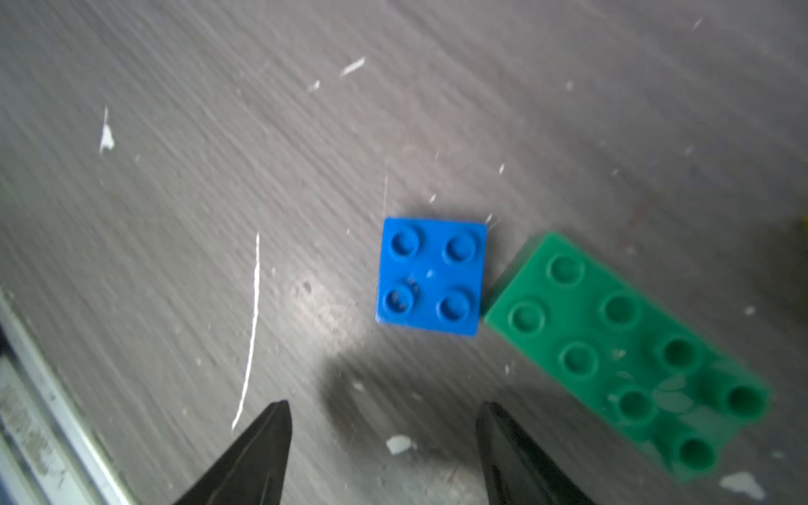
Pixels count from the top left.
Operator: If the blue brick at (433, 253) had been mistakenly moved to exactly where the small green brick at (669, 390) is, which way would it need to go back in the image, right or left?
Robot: Left
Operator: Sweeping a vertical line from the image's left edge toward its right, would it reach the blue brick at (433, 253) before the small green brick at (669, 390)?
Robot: Yes
